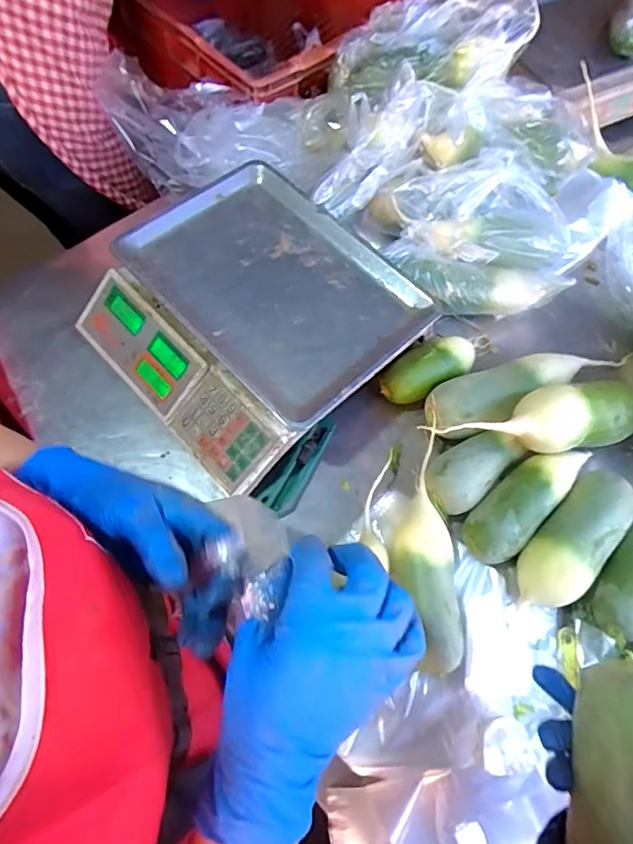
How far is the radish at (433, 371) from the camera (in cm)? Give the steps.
Edges: (383, 395), (471, 341)
Actual size ≈ 13.0 cm
Size in the image = √((471 - 383)² + (395 - 341)²) = 103 px
Focal length ≈ 510 px
Depth = focal length × actual size / size in the image = 510 × 13.0 / 103 = 64.4 cm
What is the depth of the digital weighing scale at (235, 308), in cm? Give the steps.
Edges: (148, 407), (343, 228)
Actual size ≈ 32.0 cm
Size in the image = √((343 - 148)² + (407 - 228)²) = 265 px
Depth = focal length × actual size / size in the image = 510 × 32.0 / 265 = 61.6 cm
